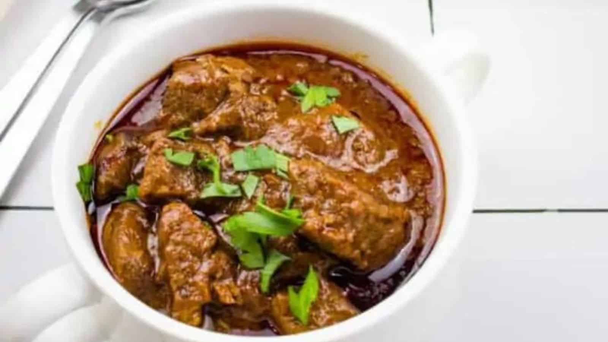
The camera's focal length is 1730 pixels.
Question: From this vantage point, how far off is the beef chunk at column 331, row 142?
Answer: 52.7cm

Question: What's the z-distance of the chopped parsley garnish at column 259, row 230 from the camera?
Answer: 49.9cm

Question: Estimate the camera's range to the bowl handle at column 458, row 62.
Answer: 55.7cm

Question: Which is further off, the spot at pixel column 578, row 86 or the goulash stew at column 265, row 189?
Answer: The spot at pixel column 578, row 86

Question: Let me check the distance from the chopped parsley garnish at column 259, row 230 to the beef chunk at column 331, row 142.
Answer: 4.4cm

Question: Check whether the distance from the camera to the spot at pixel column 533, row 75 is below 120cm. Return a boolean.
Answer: True

